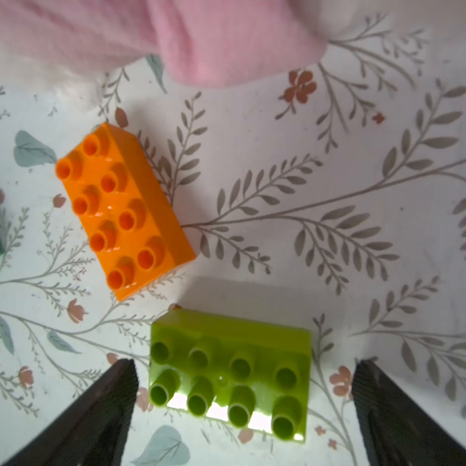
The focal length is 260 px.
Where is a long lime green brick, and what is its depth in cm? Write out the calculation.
Position in the image: (228, 367)
Edge pixels: (150, 359), (308, 387)
Span in pixels = √((308 − 150)² + (387 − 359)²) = 160 px
Physical span ≈ 6.2 cm
Depth = focal length × physical span / span in pixels = 260 × 6.2 / 160 = 10.1 cm
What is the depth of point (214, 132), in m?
0.119
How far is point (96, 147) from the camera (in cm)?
11.3
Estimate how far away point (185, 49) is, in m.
0.066
